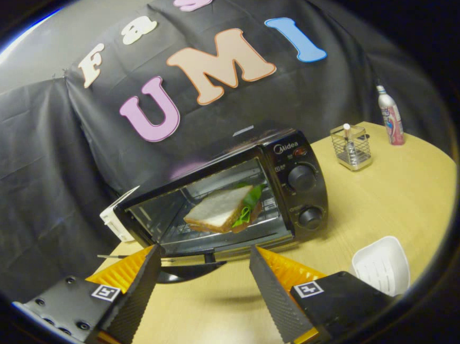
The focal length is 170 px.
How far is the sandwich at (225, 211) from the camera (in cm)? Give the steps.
Real span ≈ 12.7 cm
Endpoints: (187, 223), (259, 201)
Span in pixels = √((259 − 187)² + (223 − 201)²) = 75 px
Distance from the camera = focal length × real span / span in pixels = 170 × 12.7 / 75 = 28.8 cm
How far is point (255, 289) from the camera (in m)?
0.203
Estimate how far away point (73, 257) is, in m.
0.578
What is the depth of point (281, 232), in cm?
23.6
